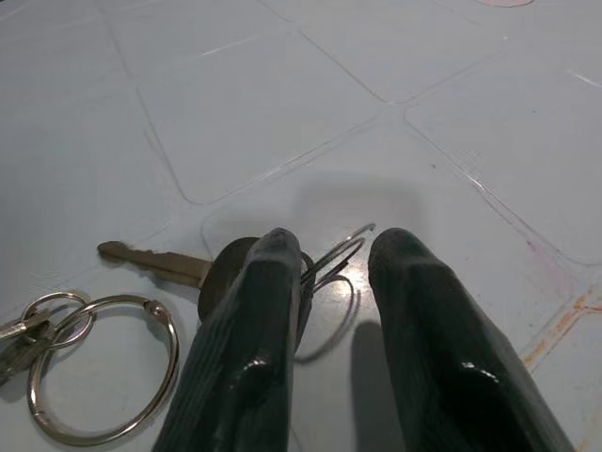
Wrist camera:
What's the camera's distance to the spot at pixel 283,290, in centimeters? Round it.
7 centimeters

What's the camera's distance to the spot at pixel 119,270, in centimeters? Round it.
13 centimeters

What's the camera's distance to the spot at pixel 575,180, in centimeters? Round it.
16 centimeters

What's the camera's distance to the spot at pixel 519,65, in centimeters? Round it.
22 centimeters

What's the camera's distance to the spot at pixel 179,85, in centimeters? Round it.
21 centimeters

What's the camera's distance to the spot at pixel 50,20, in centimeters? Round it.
28 centimeters

